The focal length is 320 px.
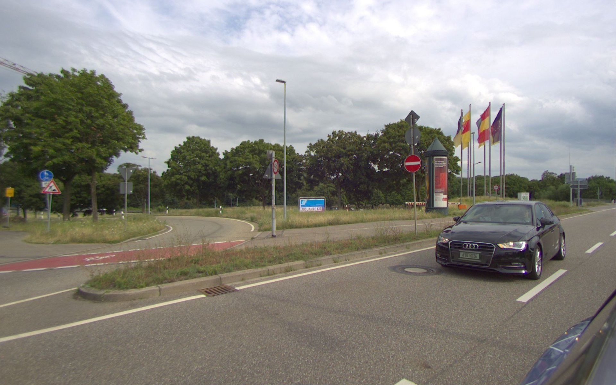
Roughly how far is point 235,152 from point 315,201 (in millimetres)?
33002

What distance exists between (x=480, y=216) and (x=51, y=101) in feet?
96.0

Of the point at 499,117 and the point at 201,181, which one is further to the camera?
the point at 499,117

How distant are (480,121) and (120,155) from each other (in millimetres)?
72701

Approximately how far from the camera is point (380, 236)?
1051cm

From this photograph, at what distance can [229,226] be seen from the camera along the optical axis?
20082 millimetres

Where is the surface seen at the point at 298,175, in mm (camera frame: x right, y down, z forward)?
(-847, -2113, 51458)

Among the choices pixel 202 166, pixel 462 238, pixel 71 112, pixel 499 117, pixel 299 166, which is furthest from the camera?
pixel 499 117

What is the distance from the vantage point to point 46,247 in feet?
40.9

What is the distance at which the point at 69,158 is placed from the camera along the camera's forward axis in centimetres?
2492

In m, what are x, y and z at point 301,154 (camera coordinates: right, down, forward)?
(-0.43, -5.14, 48.99)

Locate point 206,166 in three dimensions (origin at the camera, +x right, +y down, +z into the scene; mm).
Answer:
(-16535, -3535, 53928)

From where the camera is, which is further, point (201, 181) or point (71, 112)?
point (201, 181)

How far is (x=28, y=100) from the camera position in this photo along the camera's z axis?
28474 mm

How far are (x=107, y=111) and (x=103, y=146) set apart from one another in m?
3.00

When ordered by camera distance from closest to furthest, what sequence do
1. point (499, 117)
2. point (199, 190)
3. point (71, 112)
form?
point (71, 112) < point (199, 190) < point (499, 117)

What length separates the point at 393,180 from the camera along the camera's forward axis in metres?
52.0

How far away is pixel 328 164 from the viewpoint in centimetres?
4925

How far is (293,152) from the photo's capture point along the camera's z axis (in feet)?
170

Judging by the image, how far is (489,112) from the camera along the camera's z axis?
64.1 m

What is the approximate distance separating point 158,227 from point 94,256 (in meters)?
10.8

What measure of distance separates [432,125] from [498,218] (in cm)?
4213
